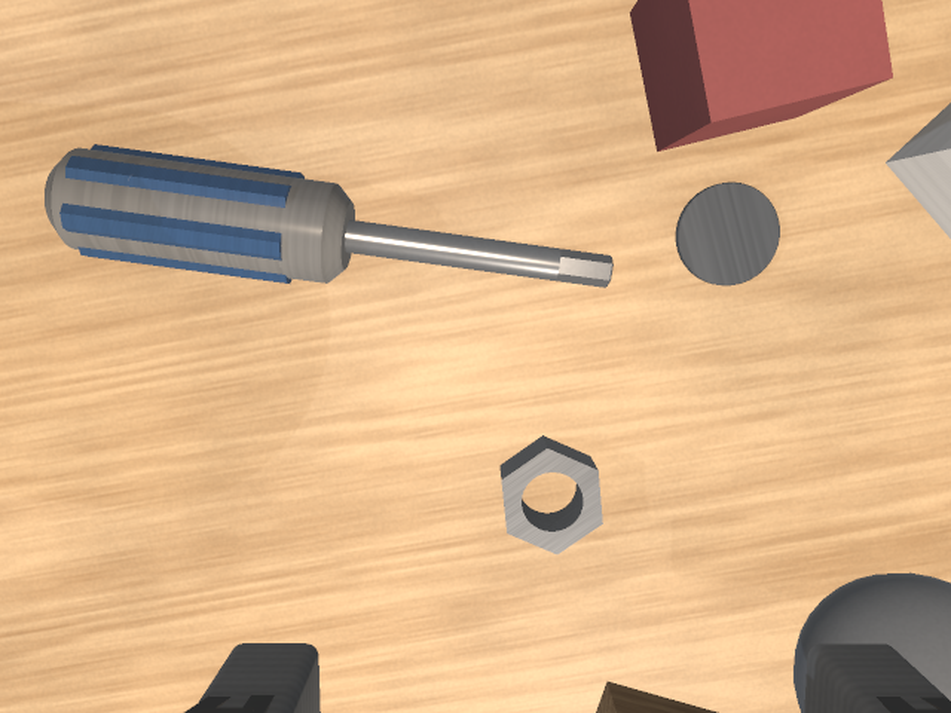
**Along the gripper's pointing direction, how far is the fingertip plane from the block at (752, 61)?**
0.03 m.

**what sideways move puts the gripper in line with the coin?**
0.04 m to the right.

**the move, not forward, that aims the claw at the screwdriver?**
0.05 m to the left and 0.06 m up.

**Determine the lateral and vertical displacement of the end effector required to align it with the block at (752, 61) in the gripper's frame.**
0.03 m to the right and 0.08 m up.

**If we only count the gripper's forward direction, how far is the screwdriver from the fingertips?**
0.04 m.

